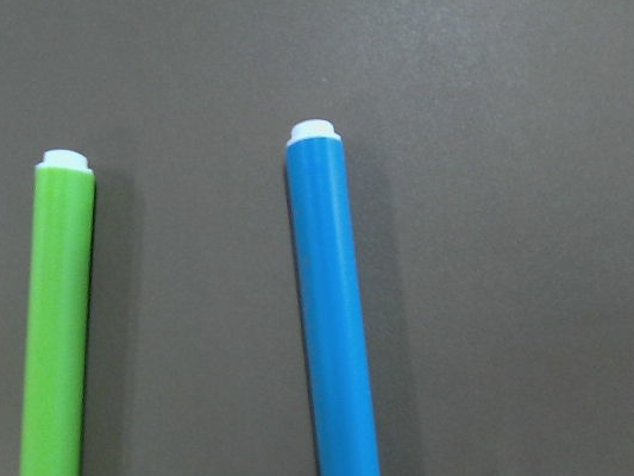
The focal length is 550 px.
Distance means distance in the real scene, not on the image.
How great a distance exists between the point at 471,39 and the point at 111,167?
112 millimetres

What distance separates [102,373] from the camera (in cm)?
15.5

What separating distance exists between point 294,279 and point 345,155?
3.9cm

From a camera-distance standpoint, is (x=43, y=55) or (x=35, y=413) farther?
(x=43, y=55)

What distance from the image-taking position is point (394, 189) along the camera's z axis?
158 mm

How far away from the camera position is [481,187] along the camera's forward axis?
6.18 inches

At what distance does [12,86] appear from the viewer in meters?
0.166

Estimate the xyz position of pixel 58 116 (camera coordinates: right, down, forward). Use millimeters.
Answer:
(-78, -37, 164)

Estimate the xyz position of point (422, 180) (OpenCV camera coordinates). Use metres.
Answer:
(0.030, -0.016, 0.158)

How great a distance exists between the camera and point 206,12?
166 mm

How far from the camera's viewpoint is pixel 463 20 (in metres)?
0.162

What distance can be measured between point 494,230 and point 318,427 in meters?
0.073

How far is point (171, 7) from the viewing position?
0.166 metres

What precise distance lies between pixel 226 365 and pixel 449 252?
7.0 centimetres

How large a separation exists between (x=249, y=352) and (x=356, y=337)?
3.2 centimetres

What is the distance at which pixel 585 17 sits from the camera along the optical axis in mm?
161

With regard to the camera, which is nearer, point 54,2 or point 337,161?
point 337,161

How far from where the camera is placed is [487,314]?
0.503ft

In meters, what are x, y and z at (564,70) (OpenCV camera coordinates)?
(0.070, -0.047, 0.159)

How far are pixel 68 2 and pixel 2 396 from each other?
12.1cm
